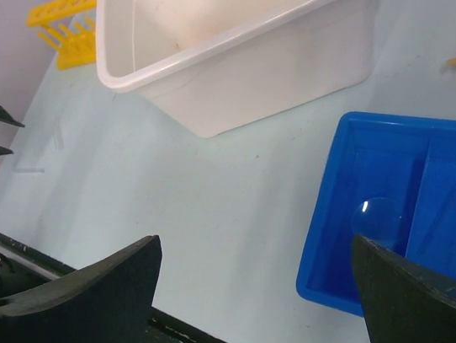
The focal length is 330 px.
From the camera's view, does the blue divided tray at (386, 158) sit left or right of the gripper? right
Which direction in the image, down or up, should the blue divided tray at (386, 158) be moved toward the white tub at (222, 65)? up
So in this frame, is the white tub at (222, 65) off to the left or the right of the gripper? left
